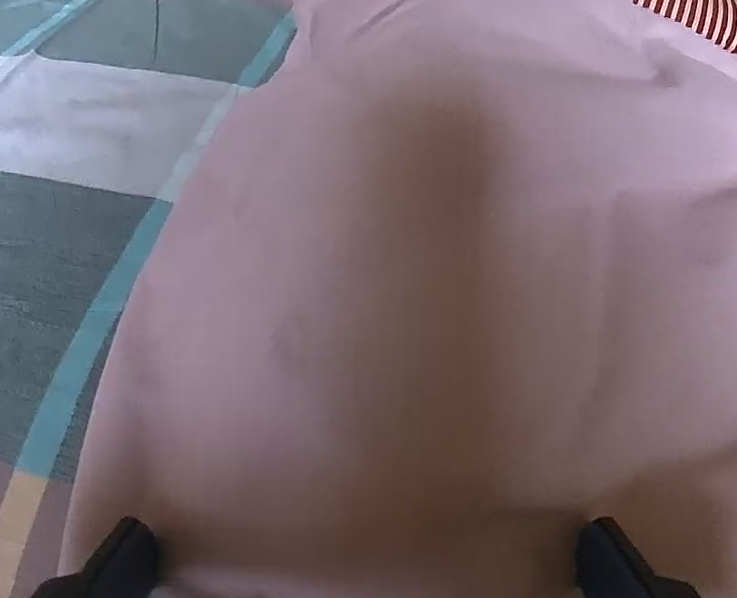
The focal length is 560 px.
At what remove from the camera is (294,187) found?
13.1 centimetres

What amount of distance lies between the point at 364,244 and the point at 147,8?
1.412ft

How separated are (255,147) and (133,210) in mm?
153

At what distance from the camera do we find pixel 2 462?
17.0cm

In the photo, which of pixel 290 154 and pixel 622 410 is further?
pixel 290 154

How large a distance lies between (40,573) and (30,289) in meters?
0.13

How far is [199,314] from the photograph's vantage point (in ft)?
0.40

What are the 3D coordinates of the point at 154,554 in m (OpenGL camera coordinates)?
(-0.043, -0.049, -0.096)

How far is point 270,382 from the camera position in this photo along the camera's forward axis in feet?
0.37

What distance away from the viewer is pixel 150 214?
26.5 cm

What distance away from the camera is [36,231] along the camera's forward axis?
0.24 m

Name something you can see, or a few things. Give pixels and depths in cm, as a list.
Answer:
- large mauve-pink cloth [500, 247]: 12.9 cm

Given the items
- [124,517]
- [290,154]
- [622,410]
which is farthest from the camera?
[290,154]

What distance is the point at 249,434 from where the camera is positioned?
10.8cm

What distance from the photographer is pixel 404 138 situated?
139mm

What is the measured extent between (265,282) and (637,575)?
0.312 feet

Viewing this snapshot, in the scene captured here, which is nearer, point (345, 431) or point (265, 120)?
point (345, 431)

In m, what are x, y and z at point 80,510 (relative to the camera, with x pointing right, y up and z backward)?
(-0.064, -0.045, -0.105)
